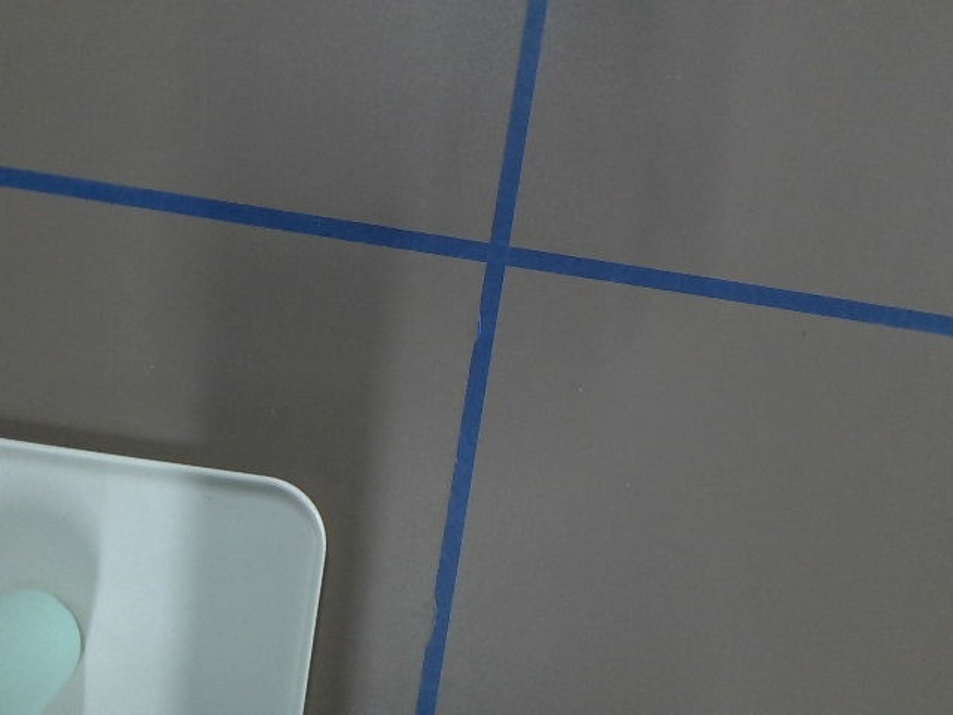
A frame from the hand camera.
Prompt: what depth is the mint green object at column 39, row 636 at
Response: ~347 mm

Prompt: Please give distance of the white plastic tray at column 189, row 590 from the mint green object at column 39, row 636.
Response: ~78 mm

